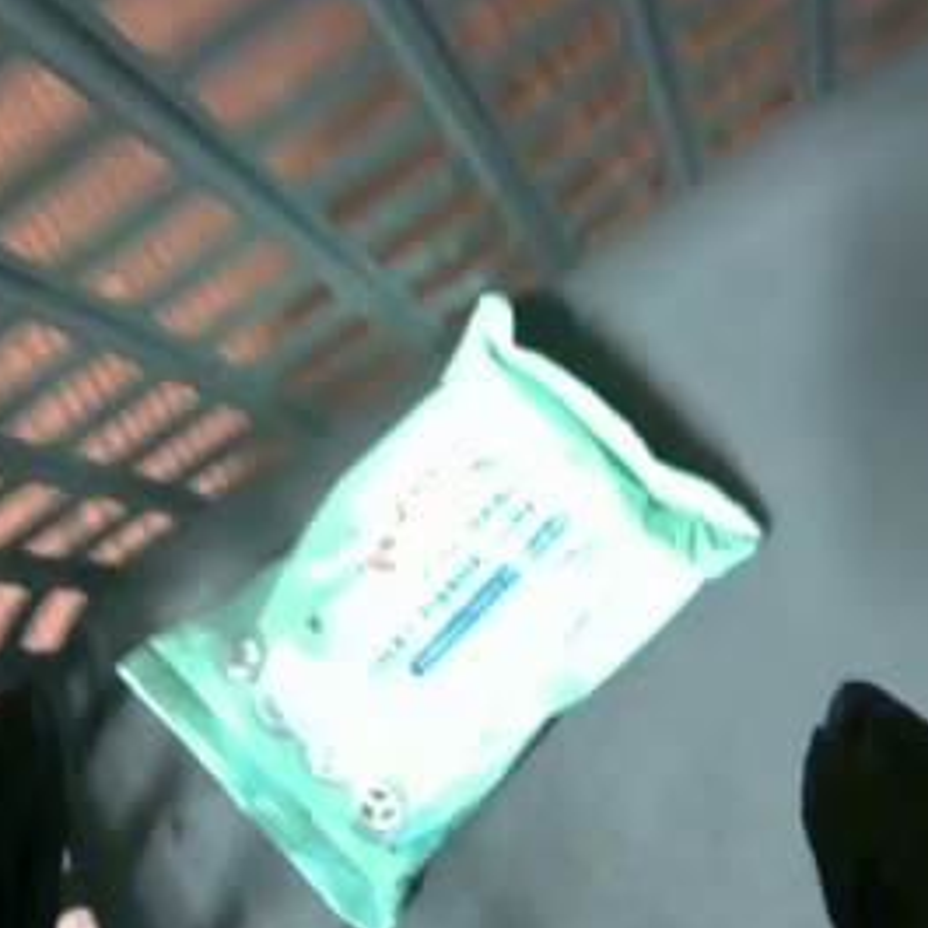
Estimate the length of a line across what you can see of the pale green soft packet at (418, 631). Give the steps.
Real span: about 12.6 cm
Edge pixels: (241, 810), (626, 422)
Apparent span = sqrt((626 - 241)^2 + (810 - 422)^2) = 547 px
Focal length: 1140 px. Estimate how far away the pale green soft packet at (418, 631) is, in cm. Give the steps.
Distance from the camera = focal length * real span / apparent span = 1140 * 12.6 / 547 = 26.3 cm
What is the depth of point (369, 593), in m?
0.256
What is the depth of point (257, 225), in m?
0.198
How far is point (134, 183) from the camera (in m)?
0.172
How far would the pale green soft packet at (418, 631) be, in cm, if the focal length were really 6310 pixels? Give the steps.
Distance from the camera = focal length * real span / apparent span = 6310 * 12.6 / 547 = 145.3 cm
